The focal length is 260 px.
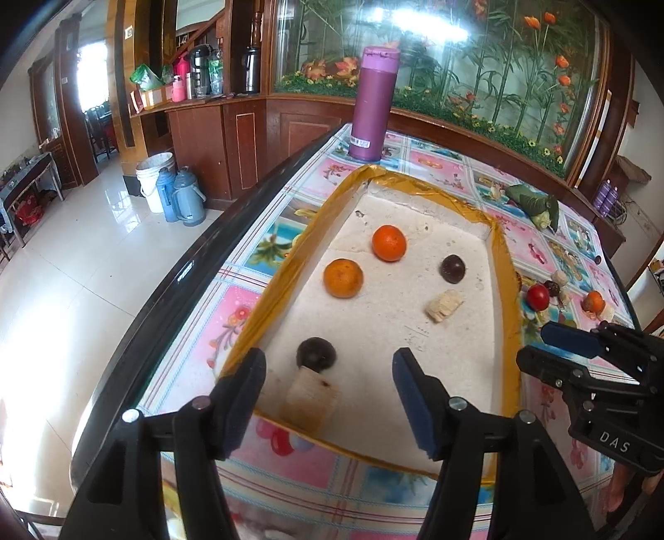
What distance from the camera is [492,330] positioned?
0.661 ft

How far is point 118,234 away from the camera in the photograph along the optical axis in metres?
1.343

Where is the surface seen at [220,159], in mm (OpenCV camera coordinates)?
(-607, -717, 1222)

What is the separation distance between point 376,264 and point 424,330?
3.10 inches

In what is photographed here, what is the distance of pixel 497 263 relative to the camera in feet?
0.780

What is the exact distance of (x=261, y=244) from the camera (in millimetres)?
243

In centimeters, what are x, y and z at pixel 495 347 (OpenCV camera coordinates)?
(14.9, 5.5, 18.8)

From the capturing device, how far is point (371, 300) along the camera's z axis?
0.701 ft

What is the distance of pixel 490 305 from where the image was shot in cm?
22.1

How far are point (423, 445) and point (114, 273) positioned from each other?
1673 millimetres

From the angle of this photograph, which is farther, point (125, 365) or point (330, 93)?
point (330, 93)

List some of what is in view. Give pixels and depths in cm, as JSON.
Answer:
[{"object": "purple flask", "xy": [372, 104], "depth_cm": 33.9}]

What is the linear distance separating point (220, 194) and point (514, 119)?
69.37 inches

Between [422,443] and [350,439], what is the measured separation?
0.283 ft

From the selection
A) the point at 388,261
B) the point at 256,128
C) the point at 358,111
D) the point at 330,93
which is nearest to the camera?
the point at 388,261

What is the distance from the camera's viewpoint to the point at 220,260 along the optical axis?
0.740 feet

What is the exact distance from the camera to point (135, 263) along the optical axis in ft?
3.878

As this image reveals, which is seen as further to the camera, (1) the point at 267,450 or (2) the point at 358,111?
(2) the point at 358,111
